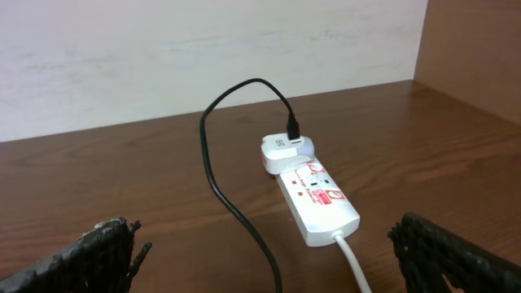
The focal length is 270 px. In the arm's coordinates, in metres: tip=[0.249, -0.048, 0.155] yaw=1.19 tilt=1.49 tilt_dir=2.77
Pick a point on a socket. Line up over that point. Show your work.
Socket: pixel (317, 199)
Spot straight below the gripper: below the picture
Gap right in the picture ≈ 0.056 m
Gap up in the picture ≈ 0.174 m
Picture right, in the arm's axes = (cos(yaw), sin(yaw)) = (cos(1.19), sin(1.19)) = (0.372, 0.928)
Picture up, in the arm's axes = (-sin(yaw), cos(yaw)) = (-0.928, 0.372)
Move = gap right · picture right + gap up · picture up = 0.056 · (0.372, 0.928) + 0.174 · (-0.928, 0.372) = (-0.141, 0.117) m
New position = tip + move = (0.249, -0.048) + (-0.141, 0.117) = (0.108, 0.069) m
Length of the move = √((-0.141)² + 0.117²) = 0.183 m
Lined up to begin with (within 0.02 m)? 0.183 ≥ 0.02, so no
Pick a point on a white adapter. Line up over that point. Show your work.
White adapter: pixel (281, 150)
Spot straight below the gripper: below the picture
Gap right in the picture ≈ 0.019 m
Gap up in the picture ≈ 0.236 m
Picture right, in the arm's axes = (cos(yaw), sin(yaw)) = (cos(1.19), sin(1.19)) = (0.372, 0.928)
Picture up, in the arm's axes = (-sin(yaw), cos(yaw)) = (-0.928, 0.372)
Move = gap right · picture right + gap up · picture up = 0.019 · (0.372, 0.928) + 0.236 · (-0.928, 0.372) = (-0.212, 0.105) m
New position = tip + move = (0.249, -0.048) + (-0.212, 0.105) = (0.037, 0.057) m
Length of the move = √((-0.212)² + 0.105²) = 0.237 m
Lined up to begin with (within 0.02 m)? 0.237 ≥ 0.02, so no
